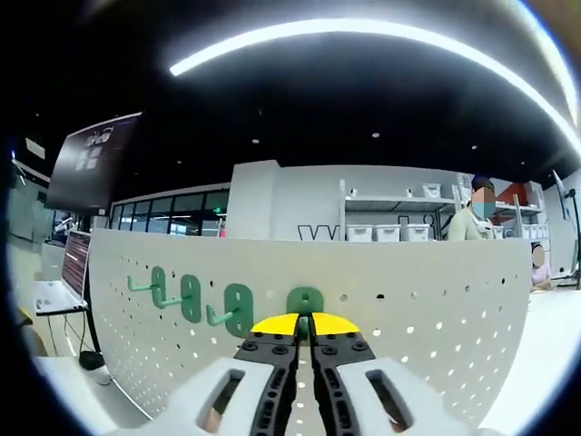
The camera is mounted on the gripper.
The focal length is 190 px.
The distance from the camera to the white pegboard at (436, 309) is 0.10 metres.
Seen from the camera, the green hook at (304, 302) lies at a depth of 0.12 metres.
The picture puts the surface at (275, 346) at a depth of 0.07 metres.
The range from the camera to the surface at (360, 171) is 2.74 metres.
